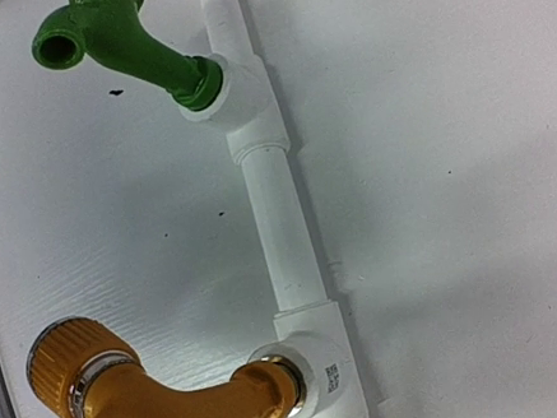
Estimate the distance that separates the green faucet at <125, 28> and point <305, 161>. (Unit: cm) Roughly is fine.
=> 13cm
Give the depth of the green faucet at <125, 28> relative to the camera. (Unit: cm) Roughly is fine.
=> 16cm
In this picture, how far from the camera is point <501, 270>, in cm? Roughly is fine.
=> 22cm
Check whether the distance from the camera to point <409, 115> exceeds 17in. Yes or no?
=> No
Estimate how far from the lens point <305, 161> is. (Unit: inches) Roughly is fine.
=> 10in
